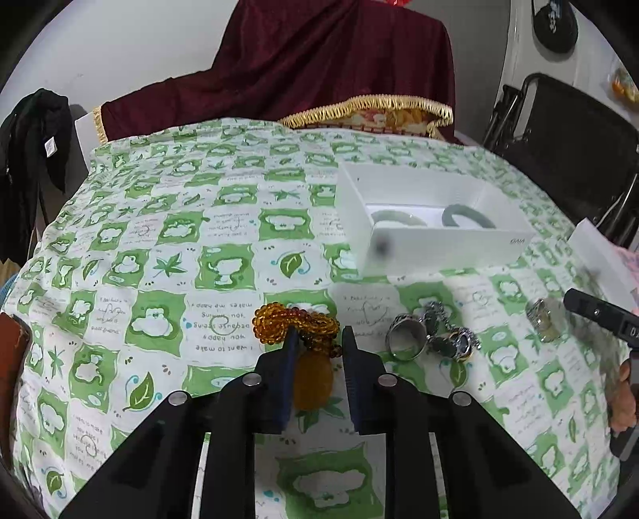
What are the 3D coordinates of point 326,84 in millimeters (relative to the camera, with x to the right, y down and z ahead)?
(11, -339, 351)

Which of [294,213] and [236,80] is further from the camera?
[236,80]

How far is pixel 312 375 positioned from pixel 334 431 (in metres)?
0.032

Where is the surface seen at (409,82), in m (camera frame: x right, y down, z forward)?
(0.174, -0.366, 0.346)

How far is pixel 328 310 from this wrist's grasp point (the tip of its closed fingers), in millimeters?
23

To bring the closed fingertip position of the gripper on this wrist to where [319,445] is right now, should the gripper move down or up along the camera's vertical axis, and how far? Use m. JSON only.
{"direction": "down", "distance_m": 0.049}

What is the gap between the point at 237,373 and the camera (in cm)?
11.7

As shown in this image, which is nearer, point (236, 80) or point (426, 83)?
point (236, 80)

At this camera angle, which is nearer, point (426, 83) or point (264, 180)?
point (264, 180)

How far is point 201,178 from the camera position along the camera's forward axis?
25.7cm

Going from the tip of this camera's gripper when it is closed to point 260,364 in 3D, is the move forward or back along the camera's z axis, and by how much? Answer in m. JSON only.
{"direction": "back", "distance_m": 0.043}

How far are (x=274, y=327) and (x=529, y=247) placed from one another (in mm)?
310

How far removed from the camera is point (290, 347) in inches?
3.85

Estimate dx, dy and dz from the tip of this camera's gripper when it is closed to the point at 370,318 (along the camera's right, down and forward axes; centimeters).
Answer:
(3.2, -0.5, 1.9)

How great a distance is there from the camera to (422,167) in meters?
0.327

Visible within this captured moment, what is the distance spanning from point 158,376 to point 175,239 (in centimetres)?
11.9

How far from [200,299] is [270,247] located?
6.6cm

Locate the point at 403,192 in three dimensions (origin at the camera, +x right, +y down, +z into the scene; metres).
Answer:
(0.085, -0.081, 0.232)

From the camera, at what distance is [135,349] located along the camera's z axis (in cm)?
11.4

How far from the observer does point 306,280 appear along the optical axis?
165 millimetres

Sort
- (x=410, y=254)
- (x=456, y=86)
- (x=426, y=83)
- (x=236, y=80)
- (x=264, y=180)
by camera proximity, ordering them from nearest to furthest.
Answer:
(x=410, y=254), (x=264, y=180), (x=236, y=80), (x=426, y=83), (x=456, y=86)

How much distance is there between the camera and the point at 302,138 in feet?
1.201

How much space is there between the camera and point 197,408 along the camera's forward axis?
6.5 cm

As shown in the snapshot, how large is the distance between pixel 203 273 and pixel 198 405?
11.1 cm

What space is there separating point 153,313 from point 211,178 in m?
0.185

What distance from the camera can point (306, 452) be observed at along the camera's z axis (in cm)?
9.4

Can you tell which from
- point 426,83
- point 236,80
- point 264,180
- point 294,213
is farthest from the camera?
point 426,83
